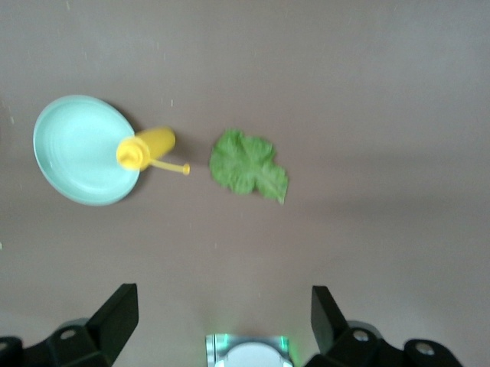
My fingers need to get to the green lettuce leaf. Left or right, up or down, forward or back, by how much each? 1.4 centimetres right, 5.6 centimetres up, 38.8 centimetres forward
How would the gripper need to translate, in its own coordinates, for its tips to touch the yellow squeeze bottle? 12.7 centimetres left, 8.2 centimetres up, 26.3 centimetres forward
